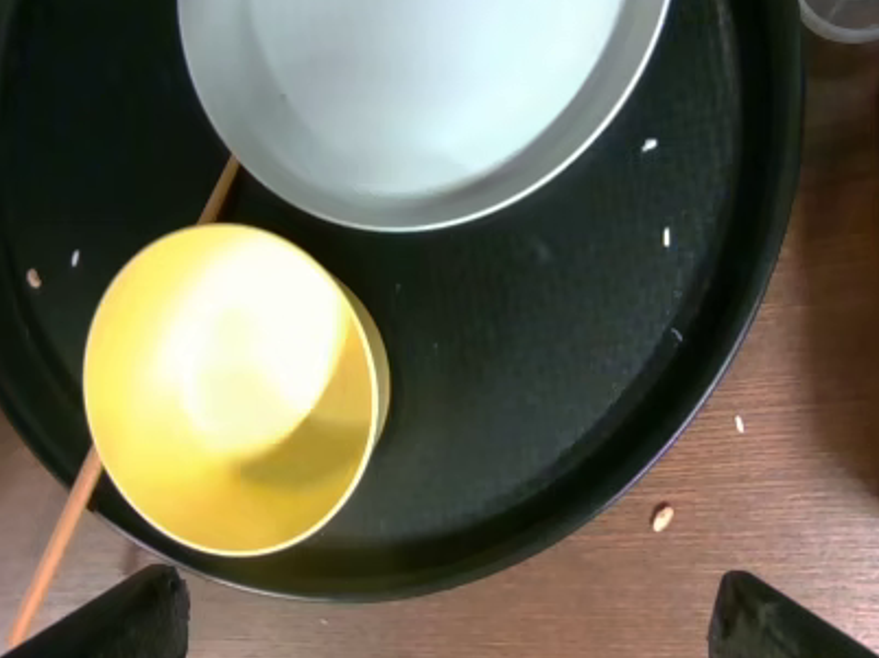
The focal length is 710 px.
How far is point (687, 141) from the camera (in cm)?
24.9
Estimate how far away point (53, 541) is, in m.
0.33
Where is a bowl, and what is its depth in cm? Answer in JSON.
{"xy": [235, 372], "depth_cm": 30.2}
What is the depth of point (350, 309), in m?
0.26
